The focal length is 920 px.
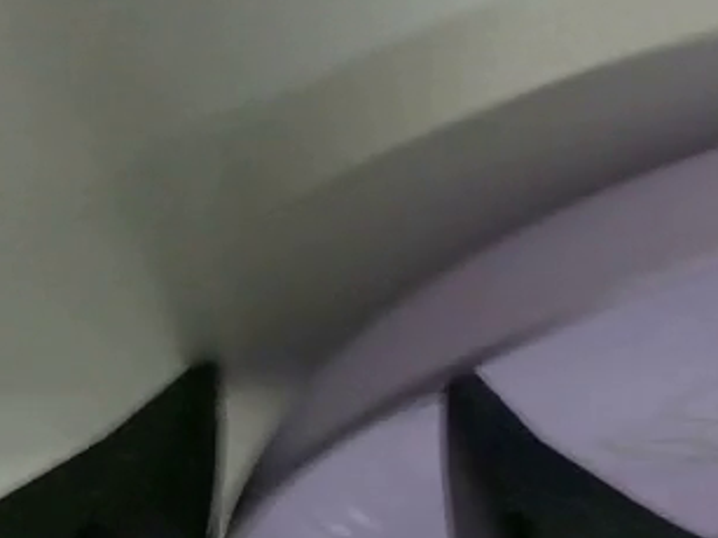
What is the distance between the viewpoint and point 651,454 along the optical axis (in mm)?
179

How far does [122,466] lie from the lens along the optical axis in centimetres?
9.8

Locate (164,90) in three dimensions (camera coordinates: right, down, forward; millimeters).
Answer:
(-19, -18, 91)

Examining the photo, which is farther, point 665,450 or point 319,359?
point 665,450

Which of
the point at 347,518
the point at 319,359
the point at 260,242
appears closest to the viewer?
the point at 260,242

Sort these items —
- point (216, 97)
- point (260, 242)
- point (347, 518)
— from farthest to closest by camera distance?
point (347, 518) > point (260, 242) > point (216, 97)

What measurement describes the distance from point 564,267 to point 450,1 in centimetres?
3.6

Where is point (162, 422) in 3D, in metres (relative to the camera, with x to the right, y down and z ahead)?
(-0.024, 0.019, 0.113)

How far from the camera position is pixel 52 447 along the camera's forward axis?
15.9 centimetres

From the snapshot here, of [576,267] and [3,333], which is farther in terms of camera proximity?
[3,333]

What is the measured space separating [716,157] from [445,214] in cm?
3.2

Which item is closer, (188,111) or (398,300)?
(188,111)

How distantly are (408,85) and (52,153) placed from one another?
0.125 ft

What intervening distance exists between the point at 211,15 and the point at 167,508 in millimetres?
51

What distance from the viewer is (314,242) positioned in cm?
11.6

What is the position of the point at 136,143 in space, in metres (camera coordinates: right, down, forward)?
(-0.023, -0.013, 0.097)

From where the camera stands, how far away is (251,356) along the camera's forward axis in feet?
0.454

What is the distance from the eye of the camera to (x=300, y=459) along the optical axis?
13.7 cm

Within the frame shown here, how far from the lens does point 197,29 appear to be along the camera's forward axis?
0.085 m

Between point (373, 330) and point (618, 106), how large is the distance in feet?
0.153

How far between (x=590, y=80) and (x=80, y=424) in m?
0.100

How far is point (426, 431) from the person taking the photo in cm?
15.5

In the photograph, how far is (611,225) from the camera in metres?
0.107
